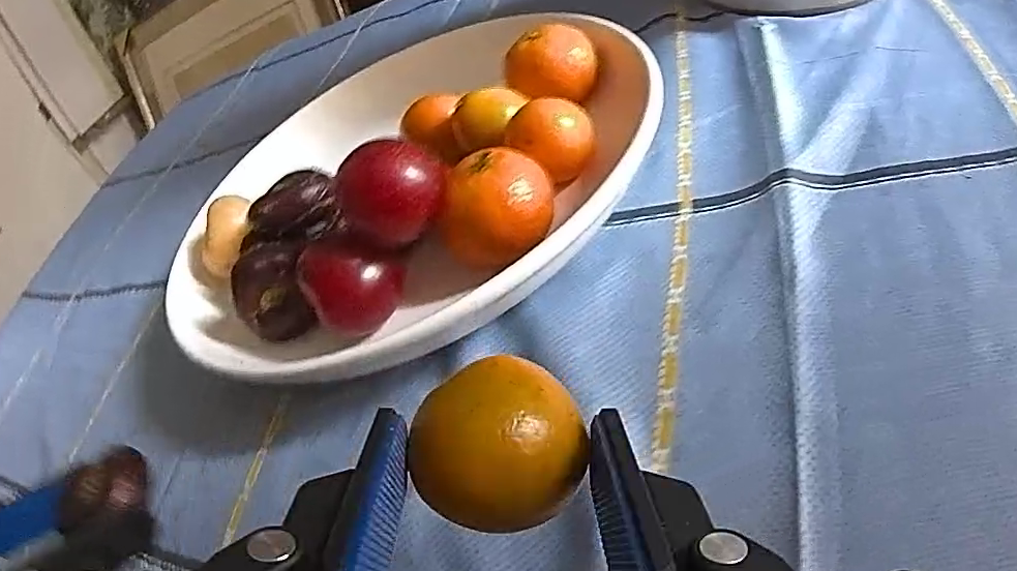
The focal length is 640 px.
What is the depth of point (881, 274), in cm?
18.0
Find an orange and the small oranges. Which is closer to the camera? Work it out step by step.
Orange: pixel (499, 457), depth ≈ 11.0 cm
Small oranges: pixel (497, 204), depth ≈ 22.2 cm
Depths: 11.0 < 22.2
Closer to the camera: orange
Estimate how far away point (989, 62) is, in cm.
22.0
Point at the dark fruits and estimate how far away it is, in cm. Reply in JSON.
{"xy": [274, 287], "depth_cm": 24.7}
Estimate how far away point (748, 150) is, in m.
0.247
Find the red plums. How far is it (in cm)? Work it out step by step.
Pixel: (390, 193)
Edge pixels: (345, 160), (433, 219)
Size in pixels = √((433 − 345)² + (219 − 160)²) = 106 px
Actual size ≈ 3.8 cm
Distance from the camera = focal length × actual size ÷ size in pixels = 640 × 3.8 ÷ 106 = 22.9 cm
